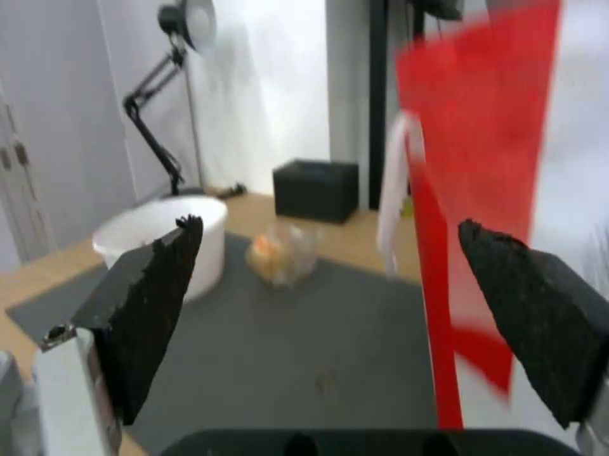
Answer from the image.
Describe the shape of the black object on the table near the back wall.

It is a rectangular box.

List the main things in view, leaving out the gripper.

desk lamp, white tub, black box, clear bag, dark mat, red and white bag

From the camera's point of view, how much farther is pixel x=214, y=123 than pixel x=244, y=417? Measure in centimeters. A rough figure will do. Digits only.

69

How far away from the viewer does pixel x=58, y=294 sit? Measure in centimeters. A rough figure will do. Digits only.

61

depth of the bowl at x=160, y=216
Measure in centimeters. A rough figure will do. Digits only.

68

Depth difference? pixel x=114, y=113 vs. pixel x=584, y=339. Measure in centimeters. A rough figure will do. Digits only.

114

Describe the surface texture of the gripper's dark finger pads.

rough and worn-looking

